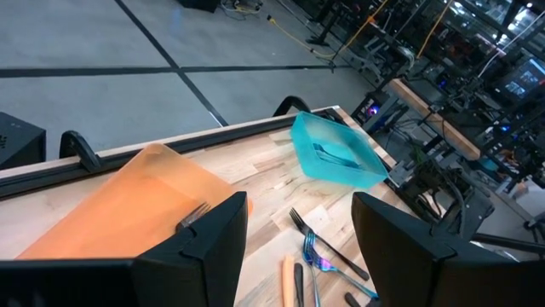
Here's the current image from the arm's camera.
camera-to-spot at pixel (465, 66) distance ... 376cm
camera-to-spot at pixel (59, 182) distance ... 37cm
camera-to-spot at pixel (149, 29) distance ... 239cm
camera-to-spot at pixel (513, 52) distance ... 322cm
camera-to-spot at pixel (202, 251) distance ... 6cm
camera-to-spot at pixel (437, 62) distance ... 381cm
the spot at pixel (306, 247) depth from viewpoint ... 52cm
